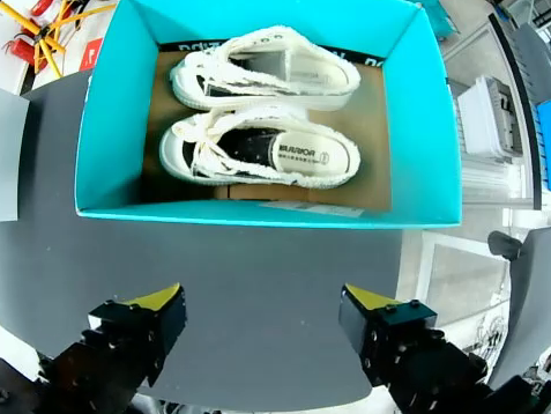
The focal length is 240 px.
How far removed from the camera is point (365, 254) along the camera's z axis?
0.360 m

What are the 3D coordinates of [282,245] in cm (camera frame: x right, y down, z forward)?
(1.0, 5.6, 35.3)

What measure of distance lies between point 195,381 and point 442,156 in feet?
1.713

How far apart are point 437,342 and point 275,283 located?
1.004 feet

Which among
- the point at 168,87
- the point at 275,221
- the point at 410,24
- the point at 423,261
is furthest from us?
the point at 423,261

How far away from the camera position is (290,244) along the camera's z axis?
0.353m

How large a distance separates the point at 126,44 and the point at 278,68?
209 millimetres

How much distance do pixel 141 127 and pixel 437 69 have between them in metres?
0.410

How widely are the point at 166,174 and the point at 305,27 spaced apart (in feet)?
0.972

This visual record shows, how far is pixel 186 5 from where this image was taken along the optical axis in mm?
224

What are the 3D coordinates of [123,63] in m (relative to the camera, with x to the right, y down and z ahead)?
(-0.194, -0.185, 0.227)

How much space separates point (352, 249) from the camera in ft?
1.176

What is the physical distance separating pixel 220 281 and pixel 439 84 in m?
0.402

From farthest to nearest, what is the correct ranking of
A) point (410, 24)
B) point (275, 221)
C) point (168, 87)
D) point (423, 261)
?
point (423, 261) → point (168, 87) → point (410, 24) → point (275, 221)

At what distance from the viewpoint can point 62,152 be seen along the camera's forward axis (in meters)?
0.326

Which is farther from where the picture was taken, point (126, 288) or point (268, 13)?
point (126, 288)

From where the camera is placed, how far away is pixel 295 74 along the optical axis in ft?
0.984

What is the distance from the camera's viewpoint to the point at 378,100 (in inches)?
13.60

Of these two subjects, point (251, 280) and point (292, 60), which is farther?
point (251, 280)

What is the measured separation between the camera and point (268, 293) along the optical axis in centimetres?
35.3

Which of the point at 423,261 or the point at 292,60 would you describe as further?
the point at 423,261

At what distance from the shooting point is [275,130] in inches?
11.62

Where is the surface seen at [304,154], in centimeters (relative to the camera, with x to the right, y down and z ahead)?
(3.8, -6.9, 31.4)
